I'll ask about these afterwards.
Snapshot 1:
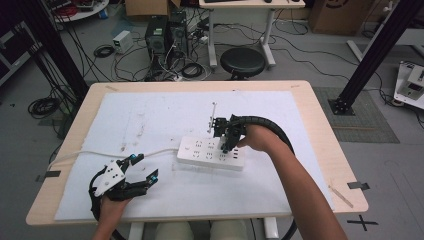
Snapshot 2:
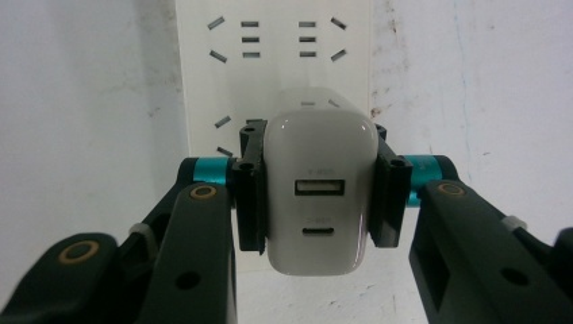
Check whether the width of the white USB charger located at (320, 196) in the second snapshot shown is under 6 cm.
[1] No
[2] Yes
[2]
